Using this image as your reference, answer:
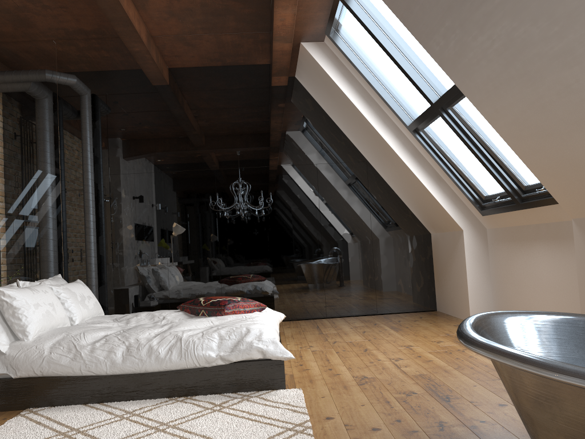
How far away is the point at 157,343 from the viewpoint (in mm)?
3316

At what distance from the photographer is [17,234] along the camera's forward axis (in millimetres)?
4549

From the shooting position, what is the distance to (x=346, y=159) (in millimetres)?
6658

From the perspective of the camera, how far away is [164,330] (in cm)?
359

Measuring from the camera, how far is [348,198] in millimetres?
6626

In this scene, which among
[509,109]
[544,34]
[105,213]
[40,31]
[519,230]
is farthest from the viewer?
[105,213]

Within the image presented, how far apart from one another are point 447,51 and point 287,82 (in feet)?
11.2

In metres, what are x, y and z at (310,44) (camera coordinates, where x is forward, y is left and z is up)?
(5.61, -0.20, 1.93)

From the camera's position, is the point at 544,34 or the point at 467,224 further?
the point at 467,224

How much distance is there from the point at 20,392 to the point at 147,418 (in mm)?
967

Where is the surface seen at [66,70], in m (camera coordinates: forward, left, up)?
(6.49, 2.89, 1.91)

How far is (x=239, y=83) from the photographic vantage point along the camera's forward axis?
6.65 metres

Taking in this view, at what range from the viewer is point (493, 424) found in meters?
2.46

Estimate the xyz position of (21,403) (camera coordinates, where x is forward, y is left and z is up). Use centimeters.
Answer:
(319, 170, -116)

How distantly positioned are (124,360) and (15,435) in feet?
2.36

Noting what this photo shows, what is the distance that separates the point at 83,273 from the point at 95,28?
294cm

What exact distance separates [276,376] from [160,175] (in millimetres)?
3946

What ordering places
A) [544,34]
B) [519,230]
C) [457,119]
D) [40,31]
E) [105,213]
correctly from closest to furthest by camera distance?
[544,34], [457,119], [519,230], [40,31], [105,213]

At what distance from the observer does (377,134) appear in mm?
5644

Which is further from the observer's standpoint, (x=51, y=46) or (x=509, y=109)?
(x=51, y=46)

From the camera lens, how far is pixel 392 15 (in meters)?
4.19

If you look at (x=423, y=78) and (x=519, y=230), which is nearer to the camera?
(x=423, y=78)

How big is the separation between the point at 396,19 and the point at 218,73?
10.1 ft
